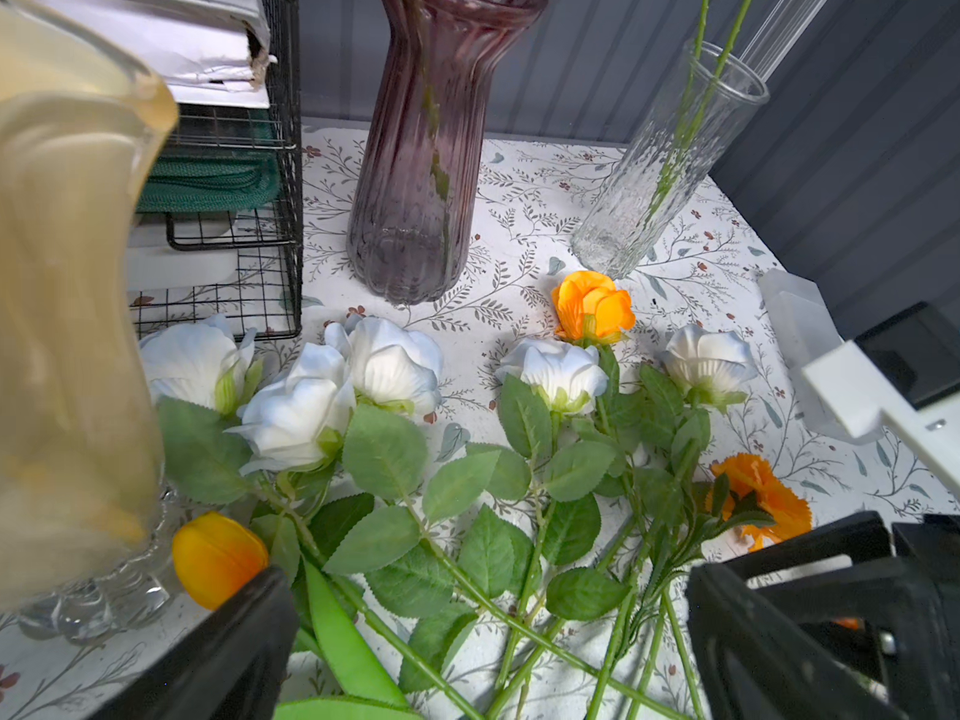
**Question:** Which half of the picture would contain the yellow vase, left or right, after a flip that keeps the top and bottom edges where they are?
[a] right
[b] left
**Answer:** a

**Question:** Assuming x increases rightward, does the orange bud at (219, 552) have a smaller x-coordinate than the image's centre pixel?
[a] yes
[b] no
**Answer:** a

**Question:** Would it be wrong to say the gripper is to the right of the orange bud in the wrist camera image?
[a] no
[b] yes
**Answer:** a

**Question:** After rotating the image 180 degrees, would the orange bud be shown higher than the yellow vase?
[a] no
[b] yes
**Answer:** b

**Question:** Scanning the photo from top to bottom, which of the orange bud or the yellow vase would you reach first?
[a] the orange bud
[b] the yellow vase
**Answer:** b

